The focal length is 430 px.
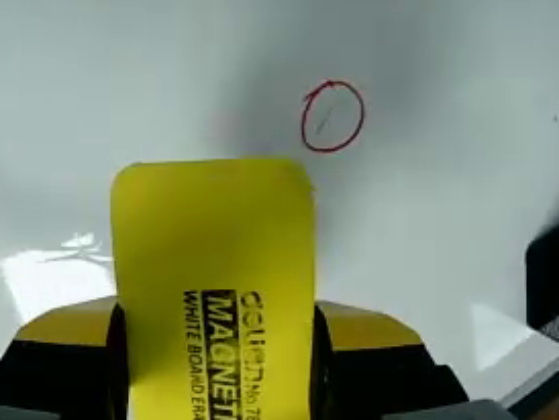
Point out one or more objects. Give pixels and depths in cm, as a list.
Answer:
- yellow eraser (213, 317): 9.4 cm

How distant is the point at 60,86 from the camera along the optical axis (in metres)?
0.200

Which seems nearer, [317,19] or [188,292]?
[188,292]

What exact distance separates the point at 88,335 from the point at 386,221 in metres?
0.195

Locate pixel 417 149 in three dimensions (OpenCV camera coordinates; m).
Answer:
(0.082, -0.033, 0.245)

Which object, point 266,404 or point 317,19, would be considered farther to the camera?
point 317,19

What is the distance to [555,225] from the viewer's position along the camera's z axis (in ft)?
0.920

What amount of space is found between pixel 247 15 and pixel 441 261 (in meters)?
0.190

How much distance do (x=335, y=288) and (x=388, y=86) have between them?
0.392 ft

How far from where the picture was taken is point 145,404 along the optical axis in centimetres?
9.5

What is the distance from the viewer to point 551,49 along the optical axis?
0.259 meters

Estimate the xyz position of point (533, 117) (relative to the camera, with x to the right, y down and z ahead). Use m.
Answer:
(0.182, -0.055, 0.262)

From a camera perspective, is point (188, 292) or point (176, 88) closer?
point (188, 292)

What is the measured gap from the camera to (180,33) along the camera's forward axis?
20.8 centimetres

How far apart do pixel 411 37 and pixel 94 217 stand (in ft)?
0.682

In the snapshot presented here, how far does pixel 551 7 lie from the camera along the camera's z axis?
0.836 ft

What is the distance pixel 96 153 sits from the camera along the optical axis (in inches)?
8.25

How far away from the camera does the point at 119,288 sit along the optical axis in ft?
0.300
